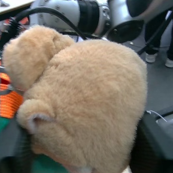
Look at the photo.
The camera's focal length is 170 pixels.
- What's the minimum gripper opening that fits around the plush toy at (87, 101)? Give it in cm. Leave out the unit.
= 5.8
